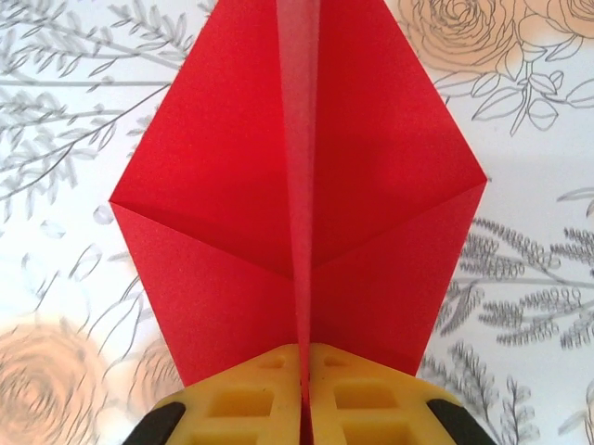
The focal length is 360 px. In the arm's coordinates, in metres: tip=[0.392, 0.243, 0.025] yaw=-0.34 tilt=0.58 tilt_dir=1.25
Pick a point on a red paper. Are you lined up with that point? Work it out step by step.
Red paper: at (258, 136)
Where the gripper would land: (304, 351)
Offset right in the image ≈ -0.010 m
Offset up in the image ≈ 0.058 m
Image right, in the arm's axes = (cos(yaw), sin(yaw)) = (cos(-0.34), sin(-0.34)) = (0.943, -0.333)
Image up, in the arm's axes = (-sin(yaw), cos(yaw)) = (0.333, 0.943)
Move = offset right * image right + offset up * image up = -0.010 * (0.943, -0.333) + 0.058 * (0.333, 0.943) = (0.010, 0.058) m
Goal = tip + move = (0.392, 0.243) + (0.010, 0.058) = (0.402, 0.301) m
Distance to move = sqrt(0.010^2 + 0.058^2) = 0.059 m
Lined up (within 0.02 m)? 0.059 >= 0.02, so no
